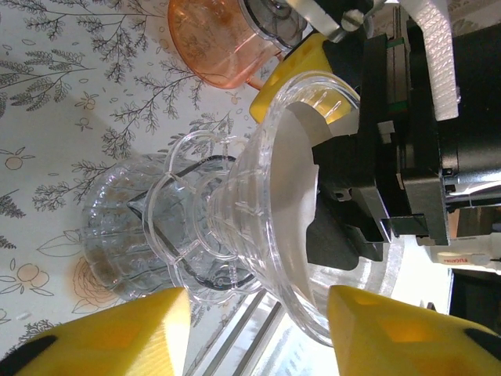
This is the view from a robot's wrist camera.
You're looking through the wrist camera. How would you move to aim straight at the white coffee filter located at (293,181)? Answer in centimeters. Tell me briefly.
Jog 1.2cm to the right and 2.8cm up.
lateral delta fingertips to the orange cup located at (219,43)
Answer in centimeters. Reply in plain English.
Roughly 3.9cm to the left for the orange cup located at (219,43).
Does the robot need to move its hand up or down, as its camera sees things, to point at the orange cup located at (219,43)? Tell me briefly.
Up.
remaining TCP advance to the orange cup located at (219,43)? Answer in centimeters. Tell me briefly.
I'd say 28.7cm.
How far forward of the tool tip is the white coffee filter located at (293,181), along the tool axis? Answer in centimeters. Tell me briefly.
2.6cm forward.
